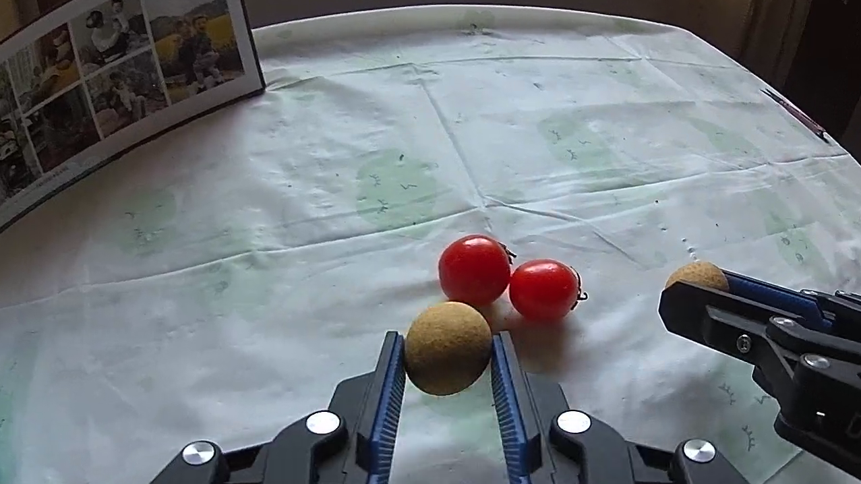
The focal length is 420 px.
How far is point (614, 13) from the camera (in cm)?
72.8
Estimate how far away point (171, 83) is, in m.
0.262
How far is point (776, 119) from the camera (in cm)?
33.0
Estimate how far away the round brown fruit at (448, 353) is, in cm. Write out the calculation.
Actual size ≈ 2.8 cm
Endpoints: (448, 301), (448, 395)
Size in pixels = 395 - 301 = 94 px
Distance from the camera = focal length * actual size / size in pixels = 420 * 2.8 / 94 = 12.5 cm
